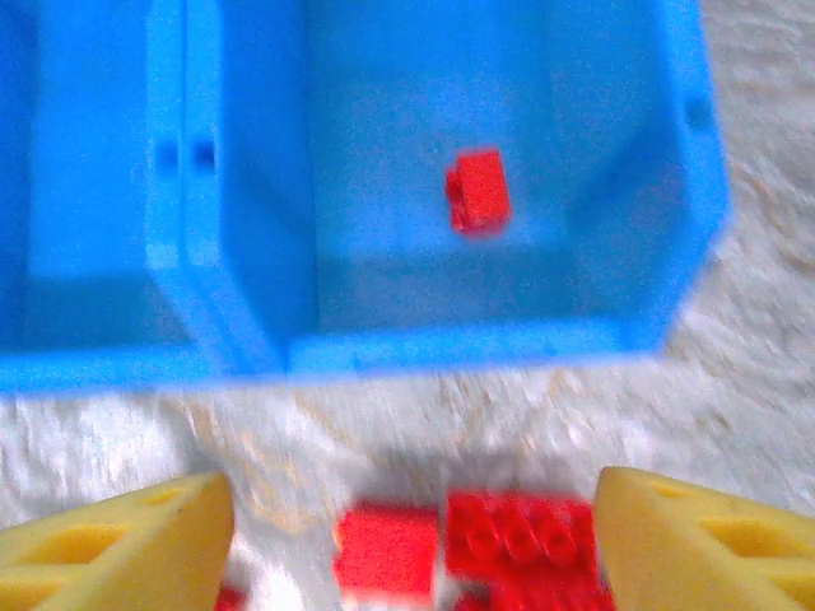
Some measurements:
Q1. What's the remaining forward stroke to the blue bin at [484, 345]? Use inches.
A1. 3.7 in

Q2. Would a move to the left bring the gripper in line with the blue bin at [484, 345]?
A2. nope

